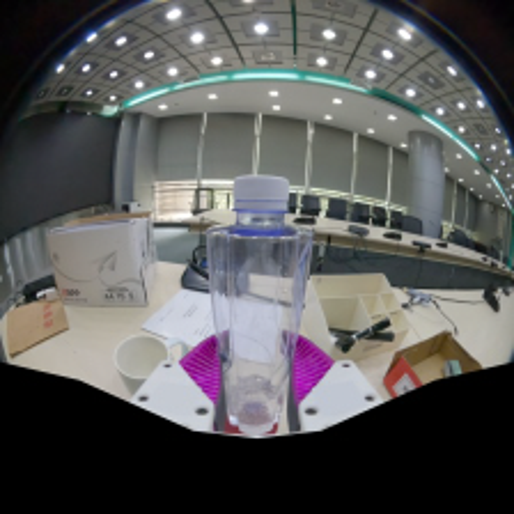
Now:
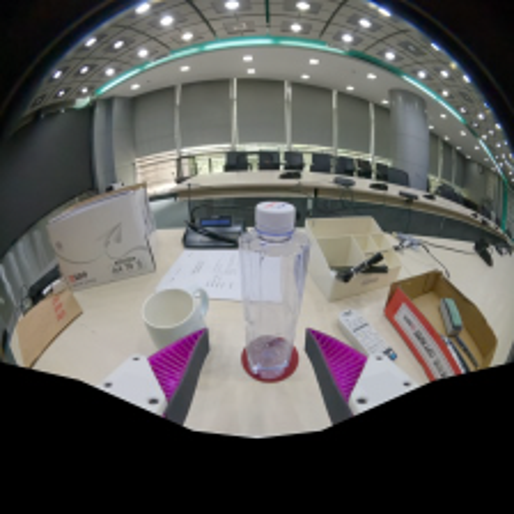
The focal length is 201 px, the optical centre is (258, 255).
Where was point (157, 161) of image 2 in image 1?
[176, 188]
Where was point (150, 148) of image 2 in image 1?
[171, 173]
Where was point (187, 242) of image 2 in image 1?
[185, 281]
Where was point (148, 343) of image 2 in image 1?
[124, 379]
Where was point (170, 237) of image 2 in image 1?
[171, 272]
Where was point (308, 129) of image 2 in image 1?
[327, 173]
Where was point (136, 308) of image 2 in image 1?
[120, 341]
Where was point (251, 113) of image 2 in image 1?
[273, 152]
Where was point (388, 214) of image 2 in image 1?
[400, 264]
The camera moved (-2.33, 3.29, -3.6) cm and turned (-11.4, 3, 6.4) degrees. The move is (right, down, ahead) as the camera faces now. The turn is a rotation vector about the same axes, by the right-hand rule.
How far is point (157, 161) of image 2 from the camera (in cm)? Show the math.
Match in image 1: (176, 188)
Lens distortion: too large to triangulate
Depth ≈ 429.0 cm
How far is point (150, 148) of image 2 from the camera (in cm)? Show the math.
Match in image 1: (171, 173)
Lens distortion: too large to triangulate
Depth ≈ 405.5 cm
